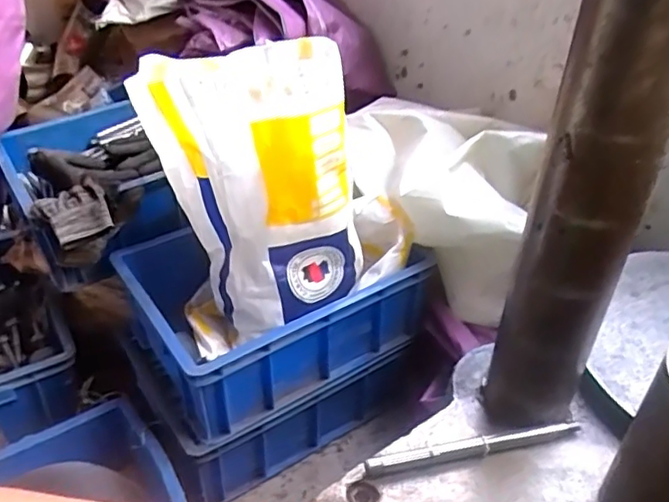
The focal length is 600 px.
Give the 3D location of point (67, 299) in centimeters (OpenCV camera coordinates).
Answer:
(-44.7, 8.1, 100.7)

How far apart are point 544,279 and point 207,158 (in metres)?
0.490

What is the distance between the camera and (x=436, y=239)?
2.903 feet

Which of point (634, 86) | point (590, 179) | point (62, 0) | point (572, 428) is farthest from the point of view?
point (62, 0)

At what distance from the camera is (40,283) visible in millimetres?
1067

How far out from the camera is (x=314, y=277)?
0.840 m

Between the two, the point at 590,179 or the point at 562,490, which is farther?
the point at 562,490

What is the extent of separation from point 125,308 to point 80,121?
0.329m

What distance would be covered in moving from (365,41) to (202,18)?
1.025 ft

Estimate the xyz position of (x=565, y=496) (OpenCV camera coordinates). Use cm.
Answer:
(15.8, 16.7, 40.9)

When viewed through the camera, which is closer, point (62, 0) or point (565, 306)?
point (565, 306)

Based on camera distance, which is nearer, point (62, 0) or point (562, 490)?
point (562, 490)

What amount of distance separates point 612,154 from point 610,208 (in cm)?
3.3

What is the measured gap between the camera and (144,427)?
2.625 feet

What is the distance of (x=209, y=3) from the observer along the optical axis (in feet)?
3.707

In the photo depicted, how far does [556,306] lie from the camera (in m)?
0.392

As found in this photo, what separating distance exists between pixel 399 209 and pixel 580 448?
0.479 metres

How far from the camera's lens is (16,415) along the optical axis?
2.902 ft

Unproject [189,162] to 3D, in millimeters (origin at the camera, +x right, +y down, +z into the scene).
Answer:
(-186, -114, 771)

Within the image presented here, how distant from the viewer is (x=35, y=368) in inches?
34.82

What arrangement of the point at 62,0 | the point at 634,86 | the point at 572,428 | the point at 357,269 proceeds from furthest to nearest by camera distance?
the point at 62,0
the point at 357,269
the point at 572,428
the point at 634,86

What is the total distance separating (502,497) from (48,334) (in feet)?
2.687

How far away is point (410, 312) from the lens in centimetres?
89.9
